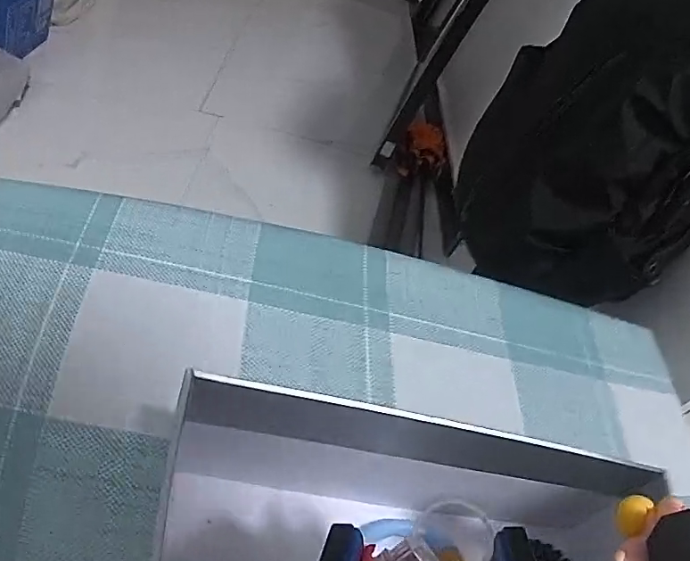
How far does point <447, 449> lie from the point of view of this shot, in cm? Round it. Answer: around 17 cm
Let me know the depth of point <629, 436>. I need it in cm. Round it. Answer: around 28 cm
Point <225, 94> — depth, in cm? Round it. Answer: around 116 cm
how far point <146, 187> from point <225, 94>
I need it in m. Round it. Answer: around 0.38 m
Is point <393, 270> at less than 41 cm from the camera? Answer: yes
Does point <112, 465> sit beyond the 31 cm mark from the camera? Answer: no
